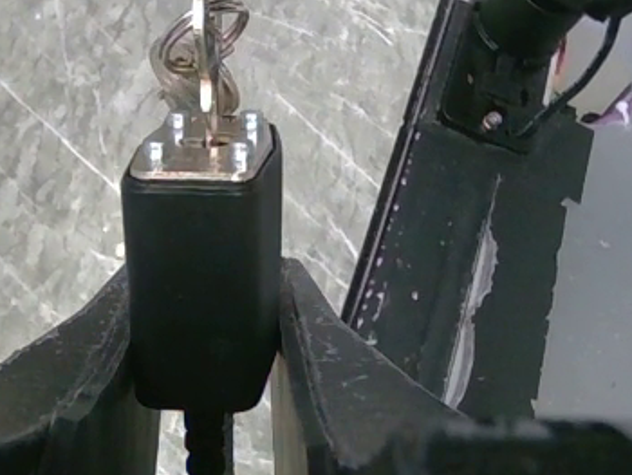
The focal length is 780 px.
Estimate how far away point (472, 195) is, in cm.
51.7
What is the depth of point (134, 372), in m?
0.103
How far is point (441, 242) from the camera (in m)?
0.497
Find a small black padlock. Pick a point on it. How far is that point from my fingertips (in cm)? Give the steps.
Where the fingertips would meet: pixel (224, 270), depth ≈ 14.9 cm
Small black padlock: pixel (203, 199), depth ≈ 9.1 cm
Forward = object depth - fingertip depth = 9.1 - 14.9 = -5.8 cm
Right of the fingertips ≈ 0.0 cm
Down from the fingertips ≈ -1.5 cm
Total distance = √(forward² + right² + down²) = √((-5.8)² + 0.0² + (-1.5)²) = 6.0 cm
